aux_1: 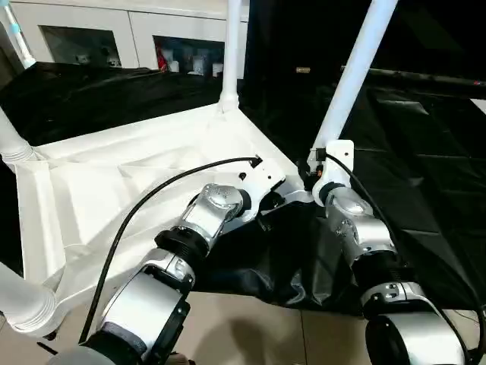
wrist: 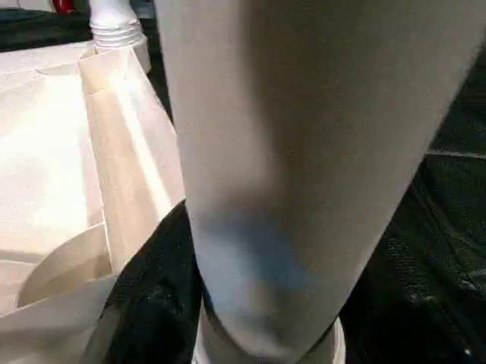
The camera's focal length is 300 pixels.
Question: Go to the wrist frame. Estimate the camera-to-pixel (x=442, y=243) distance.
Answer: About 20.2 cm

